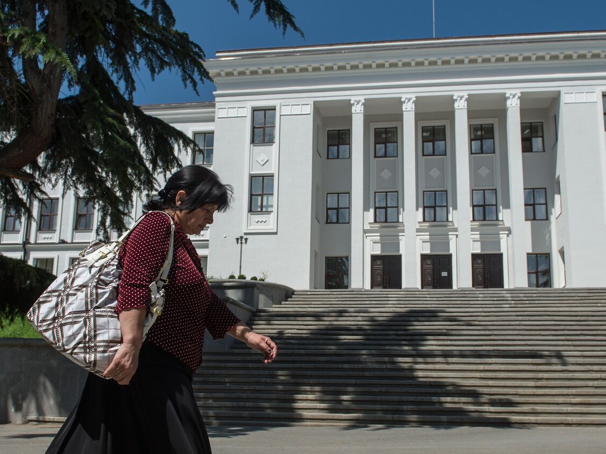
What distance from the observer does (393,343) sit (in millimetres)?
15805

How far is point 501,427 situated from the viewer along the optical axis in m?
10.5

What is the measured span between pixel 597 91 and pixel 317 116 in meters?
14.1

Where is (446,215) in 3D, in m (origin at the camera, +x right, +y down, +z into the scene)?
(7.49, -0.60, 34.33)

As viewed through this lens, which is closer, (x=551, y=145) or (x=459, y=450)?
(x=459, y=450)

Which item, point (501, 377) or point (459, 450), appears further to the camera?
point (501, 377)

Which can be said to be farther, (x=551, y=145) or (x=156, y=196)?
(x=551, y=145)

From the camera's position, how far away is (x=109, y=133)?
35.8 ft

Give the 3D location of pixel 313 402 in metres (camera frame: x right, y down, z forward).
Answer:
(0.19, 3.17, 11.97)

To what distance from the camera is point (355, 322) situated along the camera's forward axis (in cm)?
1874

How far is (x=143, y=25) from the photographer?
13.0 meters

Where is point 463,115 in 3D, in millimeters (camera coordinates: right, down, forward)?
(8105, -5631, 33071)

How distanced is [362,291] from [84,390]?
2225 cm

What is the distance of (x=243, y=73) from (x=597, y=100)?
58.6ft

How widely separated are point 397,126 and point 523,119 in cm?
670

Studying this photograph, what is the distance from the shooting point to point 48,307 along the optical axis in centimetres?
252

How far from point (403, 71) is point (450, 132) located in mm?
4447

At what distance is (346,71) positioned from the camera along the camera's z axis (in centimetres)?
3430

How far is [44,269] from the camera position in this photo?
49.9 feet

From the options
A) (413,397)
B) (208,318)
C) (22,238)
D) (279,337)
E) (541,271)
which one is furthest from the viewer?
(22,238)

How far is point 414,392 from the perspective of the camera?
12.2m

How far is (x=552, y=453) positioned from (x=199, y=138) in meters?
35.6

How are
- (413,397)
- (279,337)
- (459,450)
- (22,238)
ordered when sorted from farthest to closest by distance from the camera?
(22,238) → (279,337) → (413,397) → (459,450)
